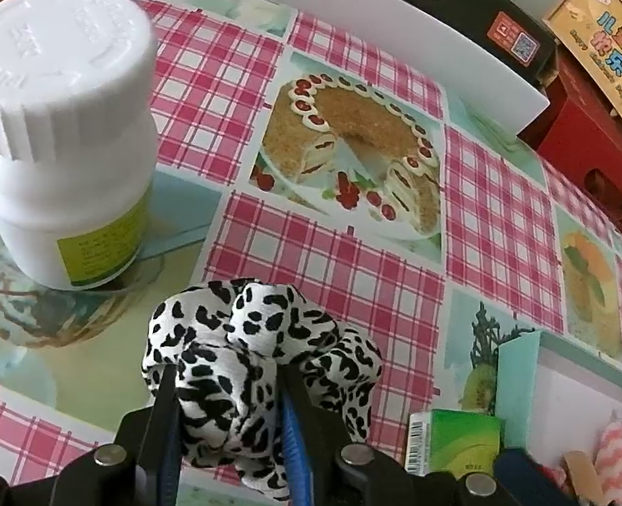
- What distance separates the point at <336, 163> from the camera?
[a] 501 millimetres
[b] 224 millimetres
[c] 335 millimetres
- b
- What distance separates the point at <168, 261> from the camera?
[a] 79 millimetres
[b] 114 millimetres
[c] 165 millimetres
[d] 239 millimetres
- c
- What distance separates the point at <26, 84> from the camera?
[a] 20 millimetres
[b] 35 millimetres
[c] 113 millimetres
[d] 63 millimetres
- d
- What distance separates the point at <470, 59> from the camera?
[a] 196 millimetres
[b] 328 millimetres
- b
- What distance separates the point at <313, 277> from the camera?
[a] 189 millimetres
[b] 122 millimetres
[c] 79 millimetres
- a
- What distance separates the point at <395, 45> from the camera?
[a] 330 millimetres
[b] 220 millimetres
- a
